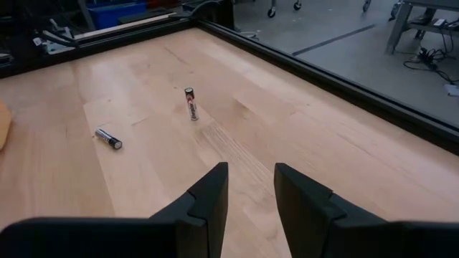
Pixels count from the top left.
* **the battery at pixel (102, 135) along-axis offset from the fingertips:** 16.0 centimeters.
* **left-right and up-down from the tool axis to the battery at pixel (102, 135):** Left by 16.4 centimeters and down by 4.8 centimeters.
